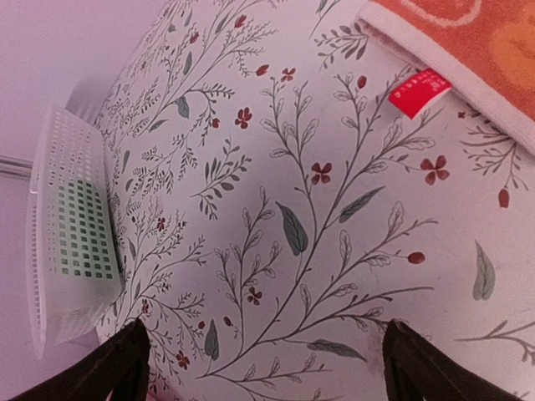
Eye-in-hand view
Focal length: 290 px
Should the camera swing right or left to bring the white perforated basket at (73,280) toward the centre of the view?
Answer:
Left.
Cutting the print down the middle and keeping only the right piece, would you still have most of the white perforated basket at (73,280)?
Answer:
No.
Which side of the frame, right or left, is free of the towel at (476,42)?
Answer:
Left.
